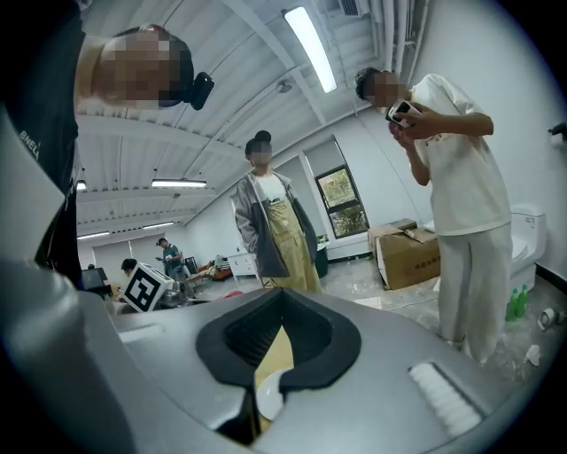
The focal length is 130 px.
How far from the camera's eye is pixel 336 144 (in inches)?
98.28

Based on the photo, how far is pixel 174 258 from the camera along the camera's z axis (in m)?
2.54

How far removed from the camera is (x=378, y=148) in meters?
1.98

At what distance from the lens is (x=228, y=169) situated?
10.268 ft

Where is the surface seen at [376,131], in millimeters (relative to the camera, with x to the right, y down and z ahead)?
(1747, -1685, 1926)

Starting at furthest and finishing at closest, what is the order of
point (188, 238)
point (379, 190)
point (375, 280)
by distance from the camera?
point (188, 238) → point (379, 190) → point (375, 280)

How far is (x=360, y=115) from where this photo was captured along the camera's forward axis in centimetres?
202.2

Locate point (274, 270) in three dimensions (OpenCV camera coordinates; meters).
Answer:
(-0.054, 0.279, 0.750)

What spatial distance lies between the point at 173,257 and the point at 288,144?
11.833ft

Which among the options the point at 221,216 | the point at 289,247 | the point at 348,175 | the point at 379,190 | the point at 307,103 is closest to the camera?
the point at 289,247

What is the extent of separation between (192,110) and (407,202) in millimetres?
3606

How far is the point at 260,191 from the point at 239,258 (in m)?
2.95

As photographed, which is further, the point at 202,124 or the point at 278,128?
the point at 278,128

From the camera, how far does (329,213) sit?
9.262 feet

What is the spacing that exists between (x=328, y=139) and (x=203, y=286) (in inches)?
204.47

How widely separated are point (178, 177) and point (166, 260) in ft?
6.26

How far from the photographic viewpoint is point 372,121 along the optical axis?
192.6 cm

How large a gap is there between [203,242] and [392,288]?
5843 mm

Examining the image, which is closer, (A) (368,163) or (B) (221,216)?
(A) (368,163)

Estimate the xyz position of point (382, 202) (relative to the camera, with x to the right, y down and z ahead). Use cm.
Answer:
(180.7, -35.0, 212.0)

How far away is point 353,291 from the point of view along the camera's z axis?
1.48 meters

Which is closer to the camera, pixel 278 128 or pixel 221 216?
pixel 278 128

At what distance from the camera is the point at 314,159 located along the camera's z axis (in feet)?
9.10
